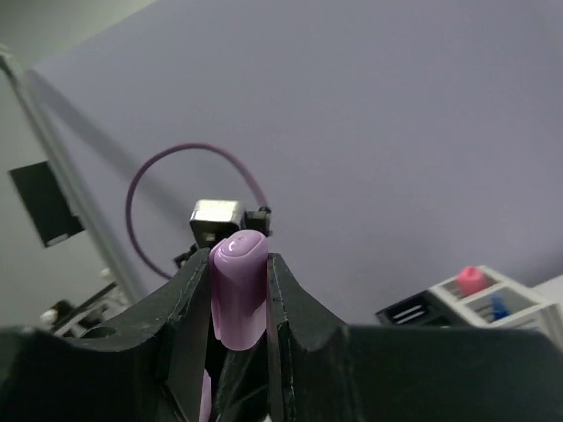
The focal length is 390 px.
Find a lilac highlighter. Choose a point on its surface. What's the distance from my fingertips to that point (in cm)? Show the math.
Where the fingertips would meet: at (238, 260), depth ≈ 14.9 cm
Lilac highlighter: at (239, 258), depth ≈ 12.9 cm
Ahead = object depth - fingertip depth = 12.9 - 14.9 = -2.0 cm
Right of the fingertips ≈ 0.1 cm
Down from the fingertips ≈ -0.3 cm
Straight-line distance = √(ahead² + right² + down²) = √((-2.0)² + 0.1² + (-0.3)²) = 2.0 cm
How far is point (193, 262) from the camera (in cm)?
13.0
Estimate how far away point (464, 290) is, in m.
0.666
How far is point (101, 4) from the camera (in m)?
2.347
